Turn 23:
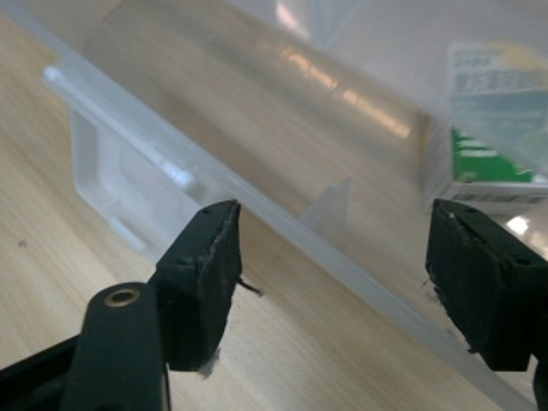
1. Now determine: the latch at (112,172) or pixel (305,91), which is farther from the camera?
Pixel (305,91)
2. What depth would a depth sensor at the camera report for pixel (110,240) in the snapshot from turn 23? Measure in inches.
~8.1 inches
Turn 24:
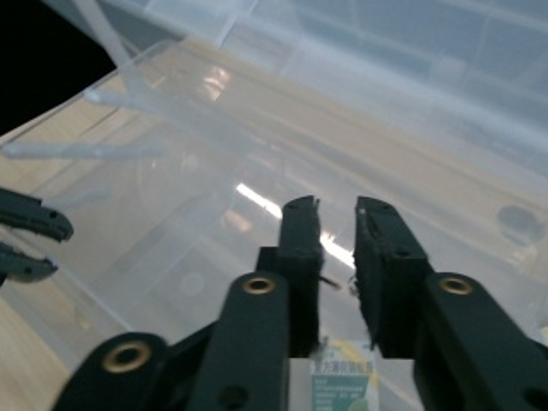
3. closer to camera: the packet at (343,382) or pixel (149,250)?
The packet at (343,382)
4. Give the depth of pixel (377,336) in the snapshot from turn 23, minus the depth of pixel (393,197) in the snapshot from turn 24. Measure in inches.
-8.9 inches
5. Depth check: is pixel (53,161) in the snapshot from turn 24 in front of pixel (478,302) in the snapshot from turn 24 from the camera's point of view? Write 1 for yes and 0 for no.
0
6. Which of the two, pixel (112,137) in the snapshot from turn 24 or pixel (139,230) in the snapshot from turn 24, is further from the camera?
Pixel (112,137) in the snapshot from turn 24
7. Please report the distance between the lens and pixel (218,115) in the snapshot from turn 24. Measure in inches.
~19.1 inches
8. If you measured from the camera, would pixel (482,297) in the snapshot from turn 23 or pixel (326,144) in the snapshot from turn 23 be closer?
Pixel (482,297) in the snapshot from turn 23
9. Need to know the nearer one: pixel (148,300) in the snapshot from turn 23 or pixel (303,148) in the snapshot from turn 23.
Pixel (148,300) in the snapshot from turn 23
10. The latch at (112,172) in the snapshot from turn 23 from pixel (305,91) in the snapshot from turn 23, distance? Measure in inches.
~4.6 inches
